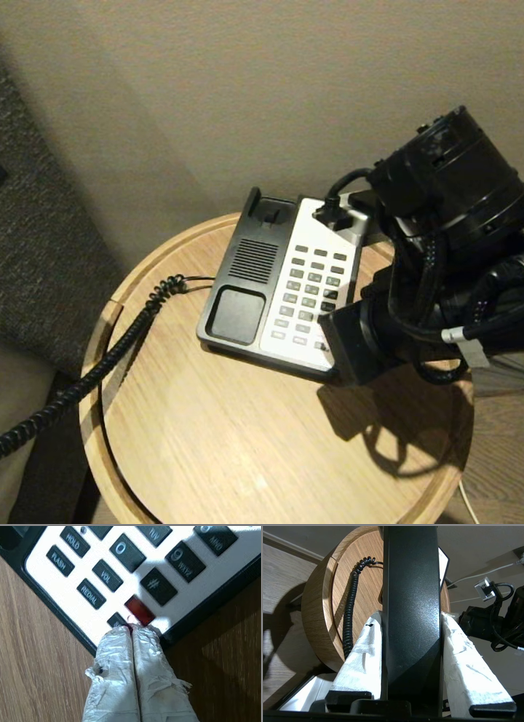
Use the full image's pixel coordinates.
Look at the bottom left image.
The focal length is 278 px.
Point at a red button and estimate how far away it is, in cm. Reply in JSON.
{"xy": [139, 609], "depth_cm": 12.8}
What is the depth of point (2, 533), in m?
0.144
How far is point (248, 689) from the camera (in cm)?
16.0
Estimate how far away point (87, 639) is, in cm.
14.5
